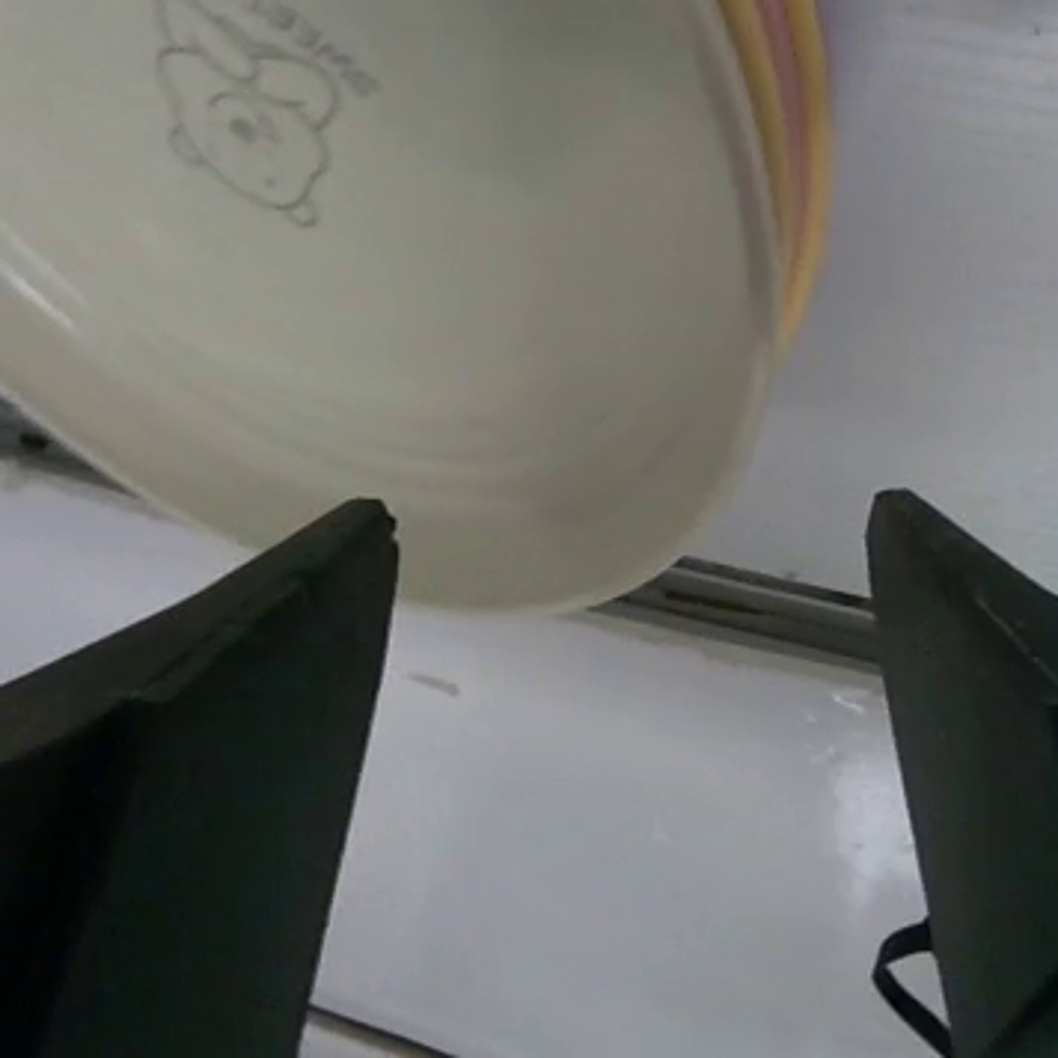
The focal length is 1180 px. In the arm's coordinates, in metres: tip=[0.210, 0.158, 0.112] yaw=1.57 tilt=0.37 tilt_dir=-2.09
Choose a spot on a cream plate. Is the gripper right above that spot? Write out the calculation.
Cream plate: at (251, 90)
Spot straight below the gripper: (797, 176)
Error right in the picture ≈ -0.086 m
Error up in the picture ≈ 0.022 m
Picture right, in the arm's axes = (cos(yaw), sin(yaw)) = (cos(1.57), sin(1.57)) = (0.001, 1.000)
Picture up, in the arm's axes = (-sin(yaw), cos(yaw)) = (-1.000, 0.001)
Move = error right × picture right + error up × picture up = -0.086 × (0.001, 1.000) + 0.022 × (-1.000, 0.001) = (-0.022, -0.086) m
Target = tip + move = (0.210, 0.158) + (-0.022, -0.086) = (0.188, 0.072) m
Distance to move = √((-0.022)² + (-0.086)²) = 0.089 m
Lined up (within 0.02 m)? 0.089 ≥ 0.02, so no
